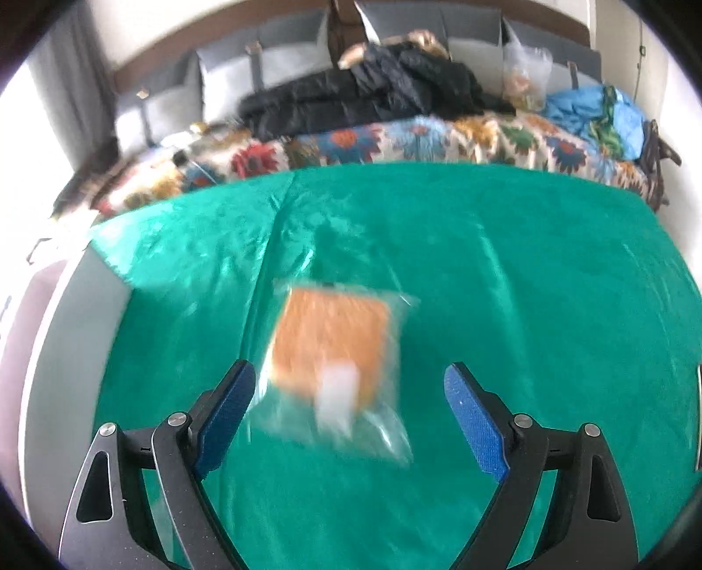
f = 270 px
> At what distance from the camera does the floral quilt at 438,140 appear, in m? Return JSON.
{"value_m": 0.555}
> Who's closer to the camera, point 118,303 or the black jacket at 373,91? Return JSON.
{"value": "point 118,303"}
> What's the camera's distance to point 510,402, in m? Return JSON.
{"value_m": 0.165}
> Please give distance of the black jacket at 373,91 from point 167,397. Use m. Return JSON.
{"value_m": 0.824}
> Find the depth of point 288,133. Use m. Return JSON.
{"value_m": 0.606}
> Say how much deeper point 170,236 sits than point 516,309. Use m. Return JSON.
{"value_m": 0.126}
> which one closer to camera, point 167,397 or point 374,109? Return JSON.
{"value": "point 167,397"}
